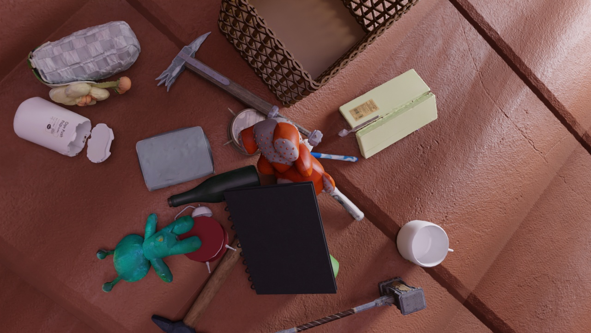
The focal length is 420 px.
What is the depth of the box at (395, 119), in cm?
88.8
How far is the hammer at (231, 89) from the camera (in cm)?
79.8
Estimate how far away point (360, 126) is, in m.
0.804
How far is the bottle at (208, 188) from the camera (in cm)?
80.8
